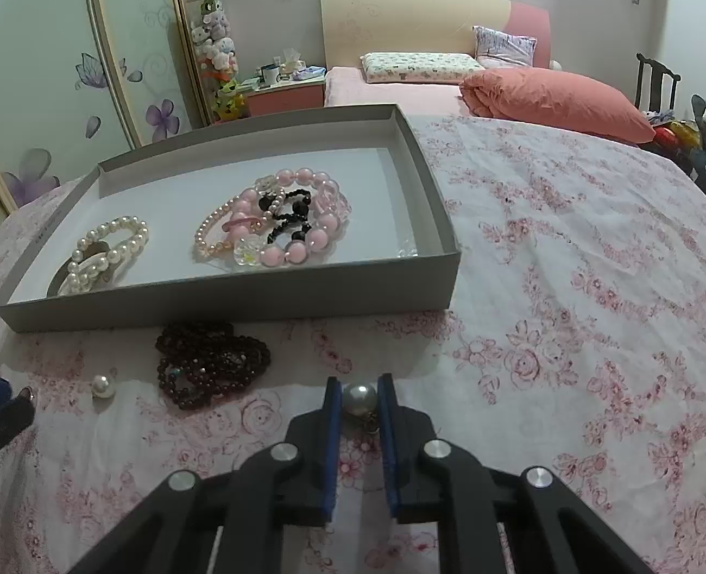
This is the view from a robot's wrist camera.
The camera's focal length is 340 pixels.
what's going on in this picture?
a black gripper is holding a small pearly bead over a floral cloth, next to a shallow grey box of beaded jewelry, with a bed in the background.
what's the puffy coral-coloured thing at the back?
folded bedding, like a quilt
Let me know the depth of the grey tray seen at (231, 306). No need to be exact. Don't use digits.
fourteen centimetres
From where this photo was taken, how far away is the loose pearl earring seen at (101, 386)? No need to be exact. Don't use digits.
twelve centimetres
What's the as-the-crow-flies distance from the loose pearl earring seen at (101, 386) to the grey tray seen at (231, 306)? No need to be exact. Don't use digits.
eight centimetres
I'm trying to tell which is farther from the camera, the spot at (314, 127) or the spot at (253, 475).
the spot at (314, 127)
